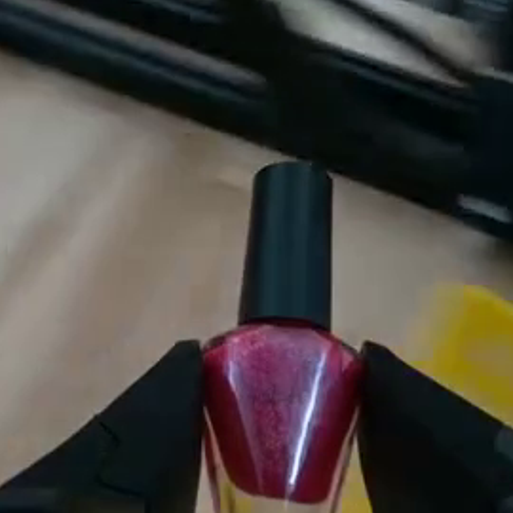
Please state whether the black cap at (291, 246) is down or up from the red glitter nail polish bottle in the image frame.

Up.

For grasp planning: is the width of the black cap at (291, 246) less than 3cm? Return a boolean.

True

